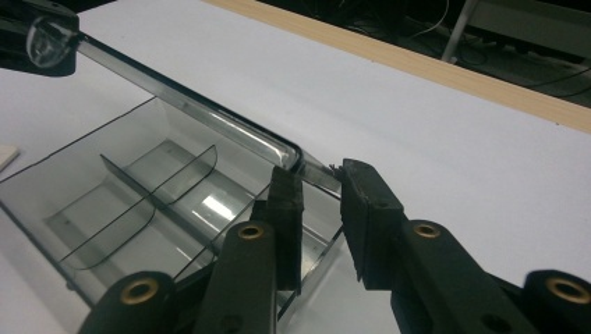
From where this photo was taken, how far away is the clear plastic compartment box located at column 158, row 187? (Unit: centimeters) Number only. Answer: 20.6
